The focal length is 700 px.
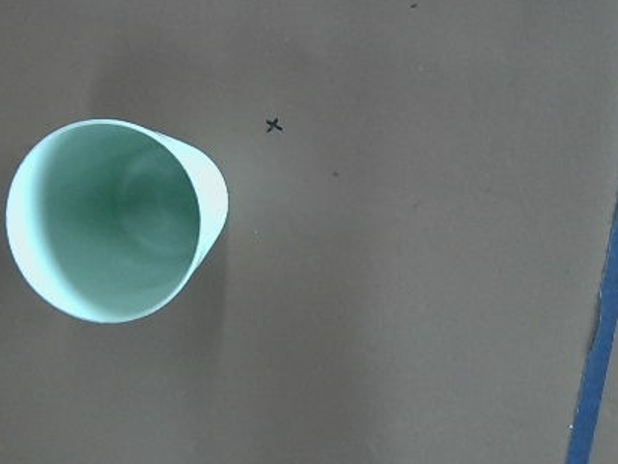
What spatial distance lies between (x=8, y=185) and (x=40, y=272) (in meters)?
0.099

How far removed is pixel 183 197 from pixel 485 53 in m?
0.156

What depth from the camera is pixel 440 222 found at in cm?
32.7

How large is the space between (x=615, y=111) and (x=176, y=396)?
248mm

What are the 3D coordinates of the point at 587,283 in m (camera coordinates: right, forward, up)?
(0.127, 0.323, -0.023)

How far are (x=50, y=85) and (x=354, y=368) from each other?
0.664 feet

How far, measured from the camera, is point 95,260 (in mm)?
307

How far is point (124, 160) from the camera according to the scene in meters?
0.329

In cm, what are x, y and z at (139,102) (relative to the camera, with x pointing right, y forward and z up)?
(-8.2, 33.4, 6.3)

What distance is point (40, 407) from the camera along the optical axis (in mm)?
363

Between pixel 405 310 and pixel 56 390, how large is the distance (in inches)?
7.13

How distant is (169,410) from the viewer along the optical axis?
1.165 ft

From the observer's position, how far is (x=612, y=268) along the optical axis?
321 mm

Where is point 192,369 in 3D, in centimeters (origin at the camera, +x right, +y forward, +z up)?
(-5.8, 35.1, -6.8)

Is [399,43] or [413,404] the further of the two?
[413,404]

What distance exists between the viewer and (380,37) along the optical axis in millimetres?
317

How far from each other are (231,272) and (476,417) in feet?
0.442

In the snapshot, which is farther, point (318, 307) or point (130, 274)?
point (318, 307)

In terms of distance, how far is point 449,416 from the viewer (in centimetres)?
34.0

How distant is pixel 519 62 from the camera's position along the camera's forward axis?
31.2 cm

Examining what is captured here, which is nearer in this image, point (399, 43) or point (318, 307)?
point (399, 43)
